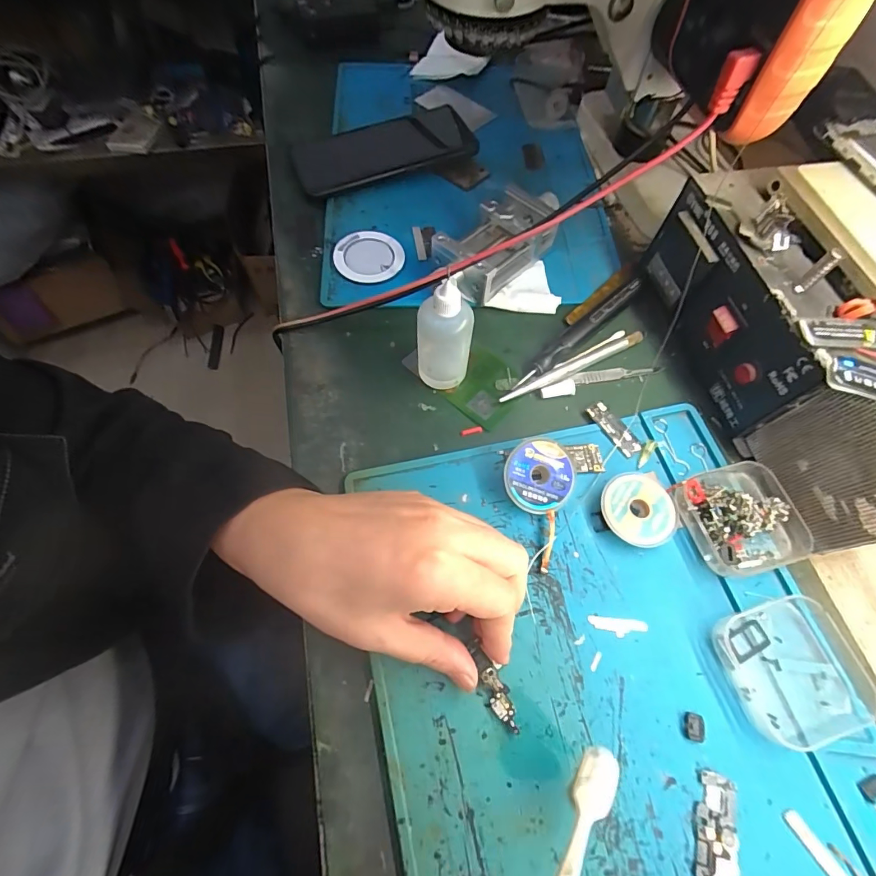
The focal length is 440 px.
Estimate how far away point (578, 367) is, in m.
0.316
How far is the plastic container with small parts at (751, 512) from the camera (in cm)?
26.3
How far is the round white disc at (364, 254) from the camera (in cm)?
35.7
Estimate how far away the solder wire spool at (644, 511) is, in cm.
26.8
